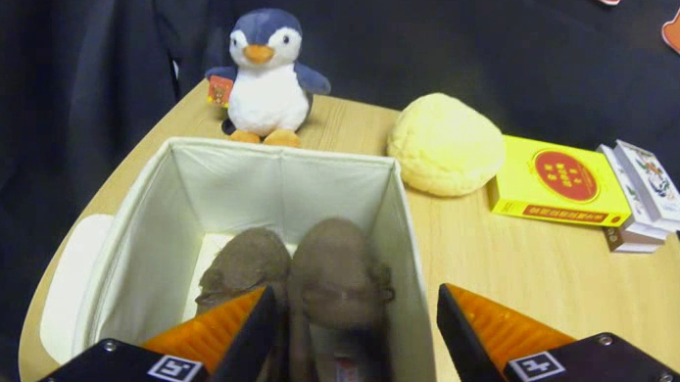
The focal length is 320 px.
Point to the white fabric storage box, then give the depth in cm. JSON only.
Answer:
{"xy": [169, 208], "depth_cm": 24.7}

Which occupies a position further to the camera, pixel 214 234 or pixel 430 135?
pixel 430 135

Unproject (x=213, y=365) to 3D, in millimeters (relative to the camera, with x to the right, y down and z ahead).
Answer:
(-42, 66, 84)

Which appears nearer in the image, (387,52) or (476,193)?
(476,193)

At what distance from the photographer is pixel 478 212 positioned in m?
0.44

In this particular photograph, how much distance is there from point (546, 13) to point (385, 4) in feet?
1.06

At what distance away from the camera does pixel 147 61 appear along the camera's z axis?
0.68m

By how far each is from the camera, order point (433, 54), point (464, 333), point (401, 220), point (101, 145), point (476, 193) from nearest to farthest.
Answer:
point (464, 333)
point (401, 220)
point (476, 193)
point (433, 54)
point (101, 145)

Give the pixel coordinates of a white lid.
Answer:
[71, 282]

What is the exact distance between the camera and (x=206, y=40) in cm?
71.3

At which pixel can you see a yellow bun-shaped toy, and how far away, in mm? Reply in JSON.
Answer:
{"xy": [445, 145], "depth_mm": 378}

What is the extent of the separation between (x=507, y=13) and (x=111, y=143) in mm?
1034

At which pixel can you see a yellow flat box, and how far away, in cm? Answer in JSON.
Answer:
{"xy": [556, 184], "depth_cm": 42.9}

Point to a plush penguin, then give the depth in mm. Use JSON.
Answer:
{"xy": [267, 75], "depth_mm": 403}

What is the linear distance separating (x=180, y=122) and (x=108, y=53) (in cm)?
41.3

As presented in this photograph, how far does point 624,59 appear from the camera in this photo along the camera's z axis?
426 mm

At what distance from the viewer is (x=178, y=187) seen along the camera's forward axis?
0.861 ft

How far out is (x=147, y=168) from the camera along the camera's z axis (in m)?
0.21

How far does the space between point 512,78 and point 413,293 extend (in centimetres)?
59.6

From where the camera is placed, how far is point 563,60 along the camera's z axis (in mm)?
488

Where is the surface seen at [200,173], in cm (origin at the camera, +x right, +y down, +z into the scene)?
(-12.2, -1.5, 26.3)

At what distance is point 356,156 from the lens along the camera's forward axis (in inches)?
9.94
